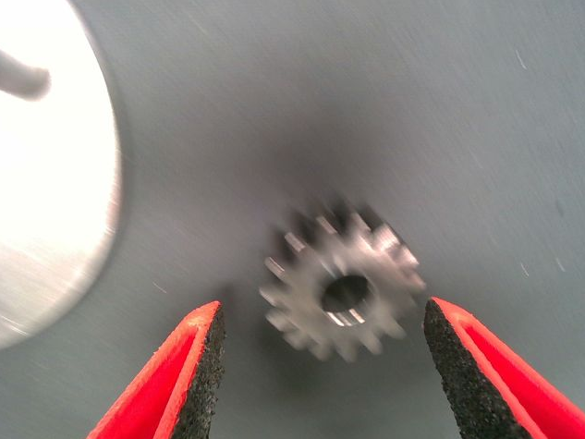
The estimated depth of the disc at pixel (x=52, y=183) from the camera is 9.4 cm.
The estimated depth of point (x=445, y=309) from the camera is 8.5 cm.
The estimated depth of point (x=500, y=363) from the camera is 6.9 cm.
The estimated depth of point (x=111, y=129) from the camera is 9.0 cm.
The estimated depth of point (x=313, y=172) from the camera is 10.5 cm.
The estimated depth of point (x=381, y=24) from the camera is 9.3 cm.
